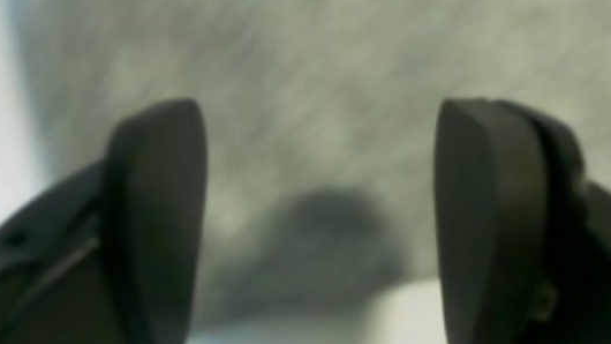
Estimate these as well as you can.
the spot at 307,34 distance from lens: 13.5 cm
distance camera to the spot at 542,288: 8.2 cm
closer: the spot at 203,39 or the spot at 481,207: the spot at 481,207
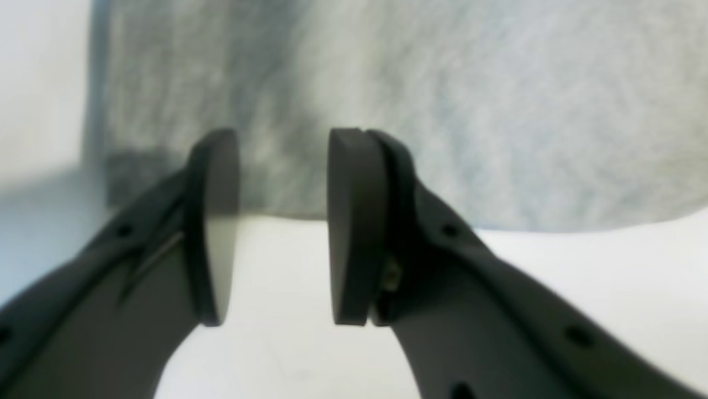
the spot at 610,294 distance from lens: 19.7 cm
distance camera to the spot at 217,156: 9.1 cm
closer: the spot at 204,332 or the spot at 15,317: the spot at 15,317
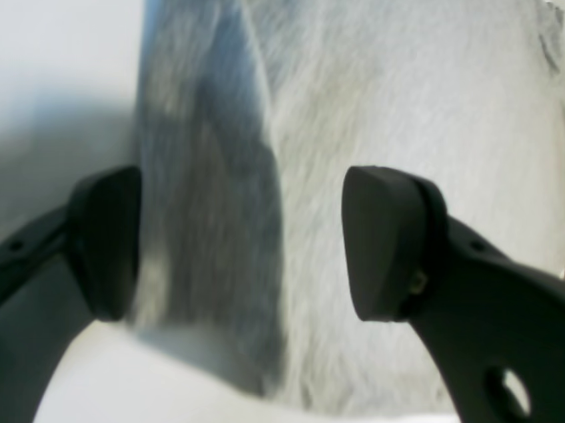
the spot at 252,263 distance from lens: 13.9 cm
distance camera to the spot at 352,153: 17.2 cm
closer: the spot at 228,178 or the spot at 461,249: the spot at 461,249
